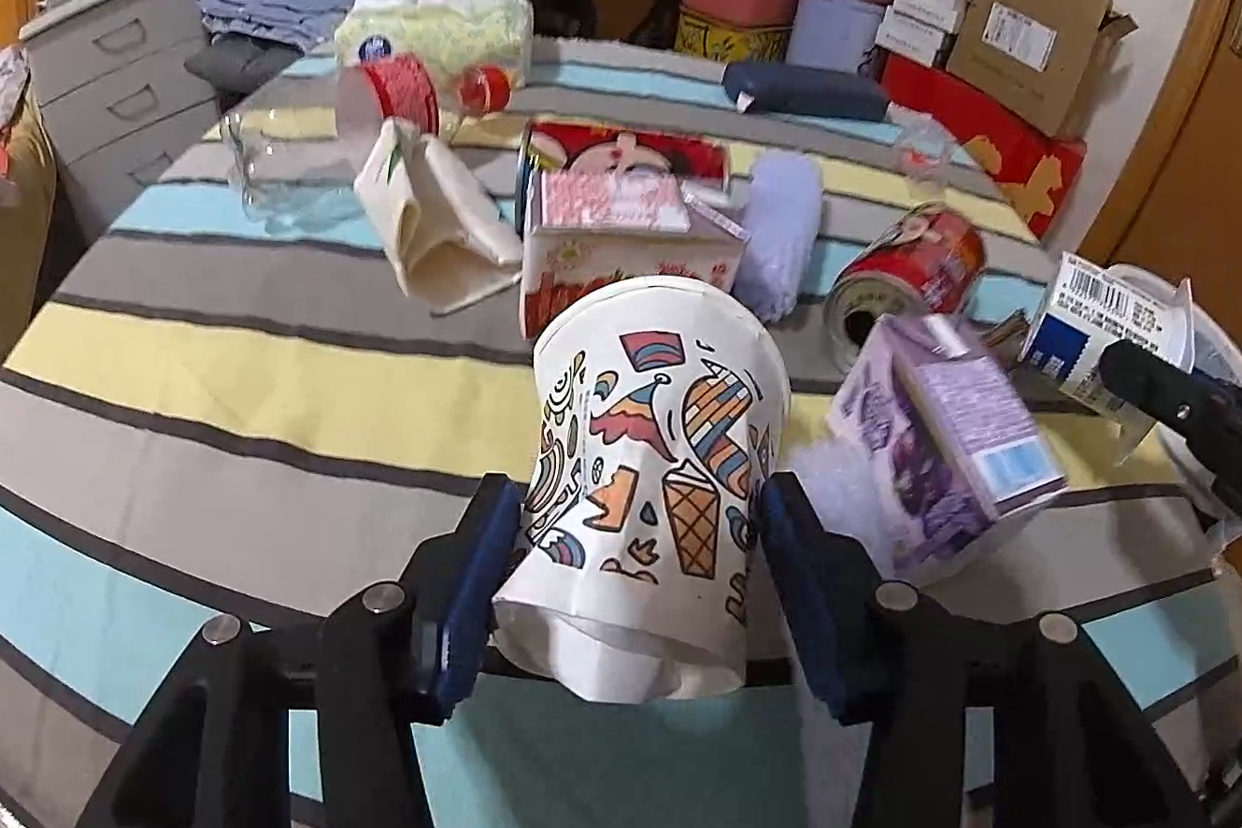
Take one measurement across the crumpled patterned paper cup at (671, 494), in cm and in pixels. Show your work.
Physical span ≈ 4.3 cm
Edges: (531, 473), (750, 506)
Apparent span = √((750 - 531)² + (506 - 473)²) = 221 px
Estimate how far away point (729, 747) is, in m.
0.114
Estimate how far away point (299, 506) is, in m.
0.140
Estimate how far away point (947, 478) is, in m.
0.130
